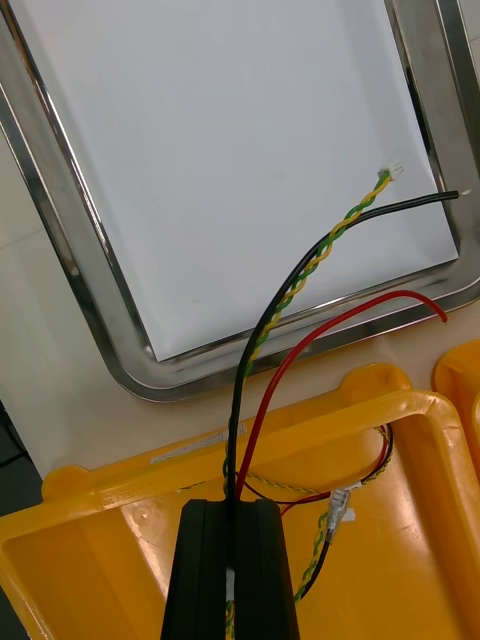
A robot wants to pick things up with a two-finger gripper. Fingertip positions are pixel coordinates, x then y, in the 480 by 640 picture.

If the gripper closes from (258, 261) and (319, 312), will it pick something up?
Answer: No

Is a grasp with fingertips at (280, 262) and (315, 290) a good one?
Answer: Yes

